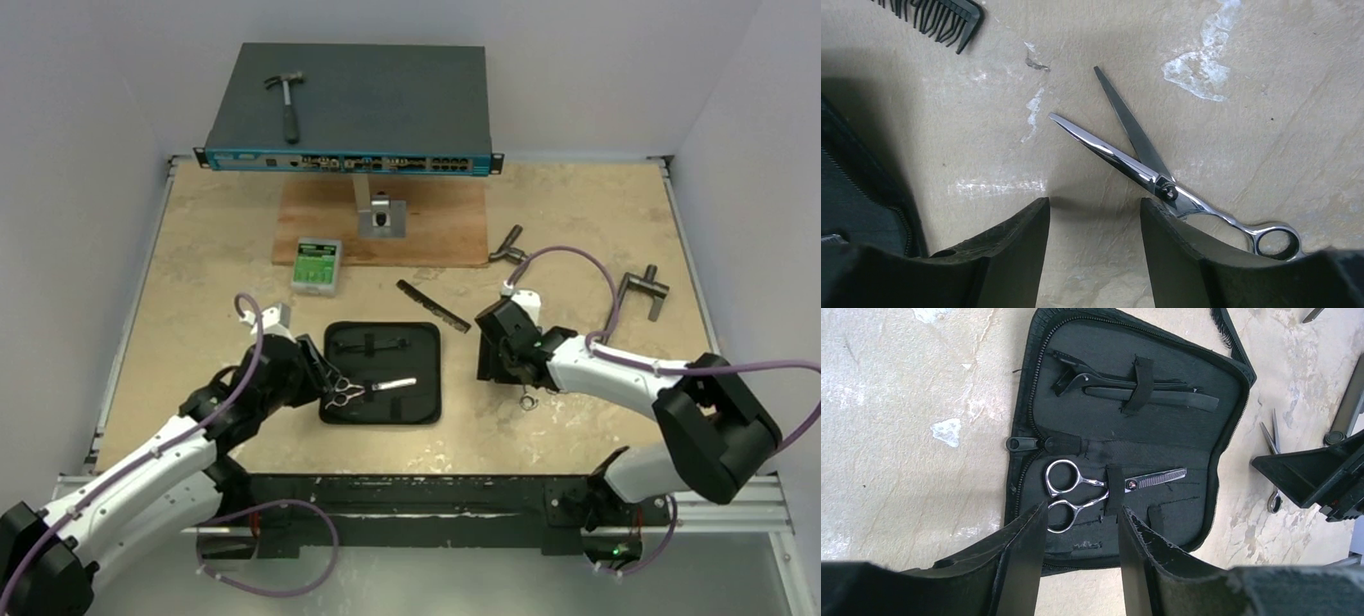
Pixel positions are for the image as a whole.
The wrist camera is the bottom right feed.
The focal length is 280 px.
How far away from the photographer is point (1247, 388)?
0.25 metres

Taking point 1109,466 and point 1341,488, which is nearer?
point 1109,466

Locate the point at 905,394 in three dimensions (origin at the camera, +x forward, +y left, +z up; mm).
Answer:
(153, 108, 39)

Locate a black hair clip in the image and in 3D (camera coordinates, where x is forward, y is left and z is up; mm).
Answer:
(1121, 386), at (193, -18, 54)

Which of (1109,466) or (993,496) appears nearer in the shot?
(993,496)

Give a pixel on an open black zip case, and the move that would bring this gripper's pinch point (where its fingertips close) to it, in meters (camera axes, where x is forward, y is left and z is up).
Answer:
(1231,404), offset (0.115, -0.137, 0.082)

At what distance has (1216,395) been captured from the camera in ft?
0.83

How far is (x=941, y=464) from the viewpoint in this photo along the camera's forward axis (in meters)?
0.17

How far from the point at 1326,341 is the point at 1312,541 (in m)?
0.33

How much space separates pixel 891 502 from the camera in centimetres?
15.6

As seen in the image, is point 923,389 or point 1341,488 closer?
point 923,389

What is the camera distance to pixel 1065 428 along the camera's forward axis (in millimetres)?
197

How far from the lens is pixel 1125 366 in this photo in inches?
7.69

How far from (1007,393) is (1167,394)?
0.12m

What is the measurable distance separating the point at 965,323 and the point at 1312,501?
0.34 m

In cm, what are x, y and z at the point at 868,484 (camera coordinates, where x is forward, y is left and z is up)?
(15.0, 12.6, -1.1)

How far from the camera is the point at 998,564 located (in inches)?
2.83

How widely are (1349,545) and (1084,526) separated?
2.186 ft

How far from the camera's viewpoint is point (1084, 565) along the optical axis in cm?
21.6
